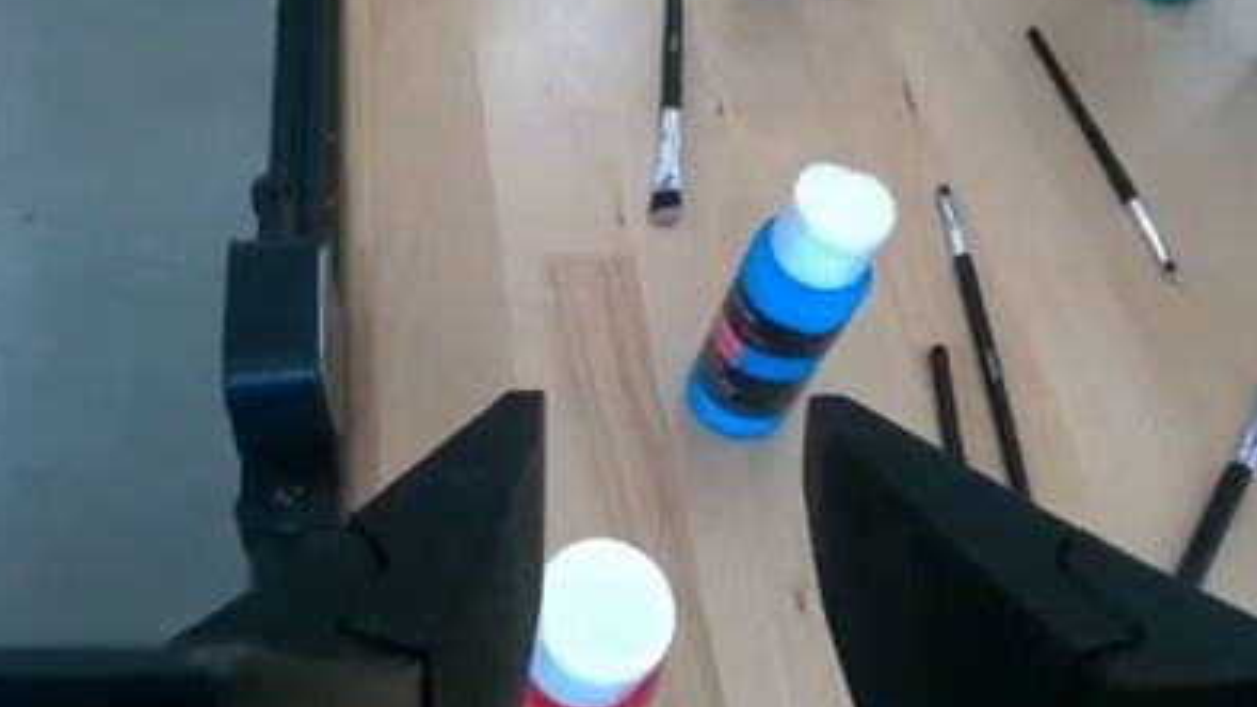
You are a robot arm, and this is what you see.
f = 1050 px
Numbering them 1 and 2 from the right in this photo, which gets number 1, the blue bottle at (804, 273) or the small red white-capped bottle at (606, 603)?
the blue bottle

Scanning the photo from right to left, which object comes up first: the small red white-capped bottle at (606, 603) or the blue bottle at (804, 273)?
the blue bottle

